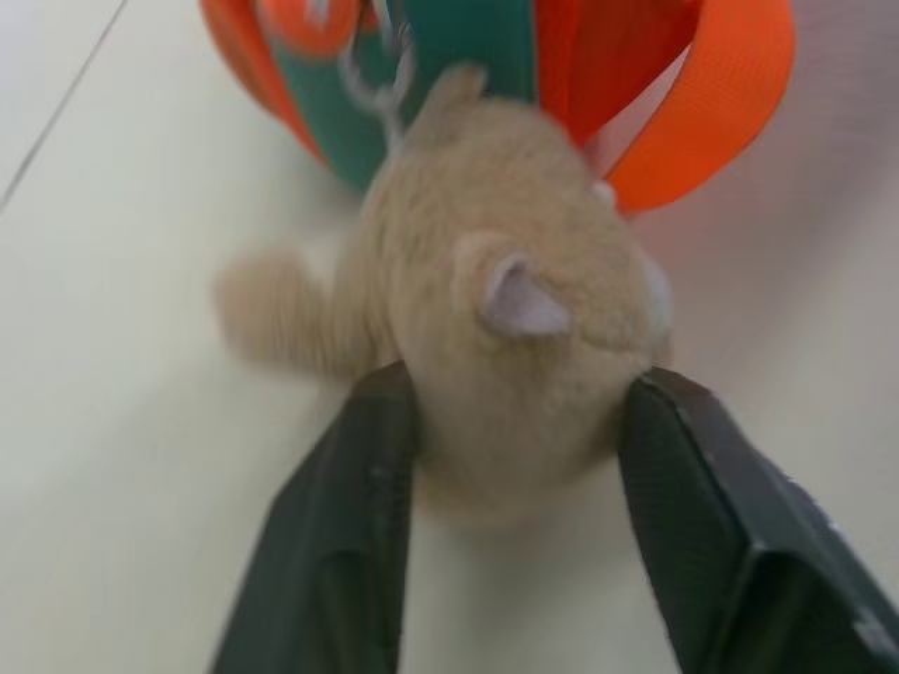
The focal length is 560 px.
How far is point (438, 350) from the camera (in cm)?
8.5
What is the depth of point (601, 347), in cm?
8.5
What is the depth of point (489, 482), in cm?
8.7
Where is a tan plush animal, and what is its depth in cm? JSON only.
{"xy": [495, 274], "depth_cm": 8.0}
